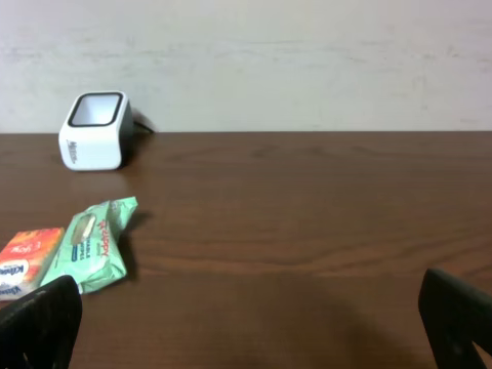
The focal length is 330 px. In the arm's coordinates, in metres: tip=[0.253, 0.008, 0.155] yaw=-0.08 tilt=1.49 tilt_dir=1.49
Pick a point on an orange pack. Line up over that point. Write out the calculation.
Orange pack: at (11, 277)
Where the gripper would land: below the picture
Error right in the picture ≈ -0.203 m
Error up in the picture ≈ 0.138 m
Picture right, in the arm's axes = (cos(yaw), sin(yaw)) = (cos(-0.08), sin(-0.08)) = (0.997, -0.080)
Picture up, in the arm's axes = (-sin(yaw), cos(yaw)) = (0.080, 0.997)
Move = error right · picture right + error up · picture up = -0.203 · (0.997, -0.080) + 0.138 · (0.080, 0.997) = (-0.191, 0.154) m
Target = tip + move = (0.253, 0.008) + (-0.191, 0.154) = (0.062, 0.162) m
Length of the move = √((-0.191)² + 0.154²) = 0.245 m
Lined up before moving (within 0.02 m)? 0.245 ≥ 0.02, so no
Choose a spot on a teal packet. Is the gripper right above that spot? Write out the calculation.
Teal packet: at (88, 257)
Where the gripper would land: below the picture
Error right in the picture ≈ -0.141 m
Error up in the picture ≈ 0.155 m
Picture right, in the arm's axes = (cos(yaw), sin(yaw)) = (cos(-0.08), sin(-0.08)) = (0.997, -0.080)
Picture up, in the arm's axes = (-sin(yaw), cos(yaw)) = (0.080, 0.997)
Move = error right · picture right + error up · picture up = -0.141 · (0.997, -0.080) + 0.155 · (0.080, 0.997) = (-0.128, 0.166) m
Target = tip + move = (0.253, 0.008) + (-0.128, 0.166) = (0.125, 0.174) m
Length of the move = √((-0.128)² + 0.166²) = 0.210 m
Lined up (within 0.02 m)? 0.210 ≥ 0.02, so no
